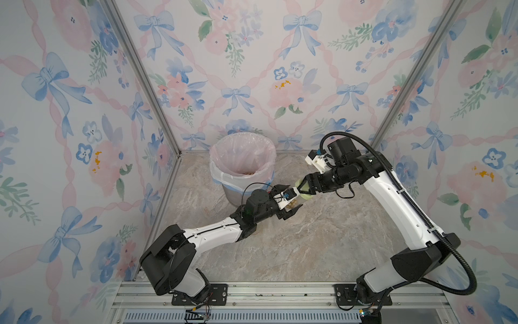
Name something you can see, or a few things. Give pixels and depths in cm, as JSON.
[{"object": "aluminium base rail", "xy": [270, 304], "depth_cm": 76.0}]
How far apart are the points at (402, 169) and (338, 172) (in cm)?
60.7
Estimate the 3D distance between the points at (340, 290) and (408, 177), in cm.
60.9
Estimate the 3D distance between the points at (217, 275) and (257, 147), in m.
0.562
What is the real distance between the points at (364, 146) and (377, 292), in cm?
46.3
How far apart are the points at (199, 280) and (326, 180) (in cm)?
49.8
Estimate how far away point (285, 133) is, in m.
1.175
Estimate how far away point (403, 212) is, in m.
0.447
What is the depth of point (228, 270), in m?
0.816
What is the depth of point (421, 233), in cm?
42.4
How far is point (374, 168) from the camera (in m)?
0.491
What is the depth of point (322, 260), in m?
0.839
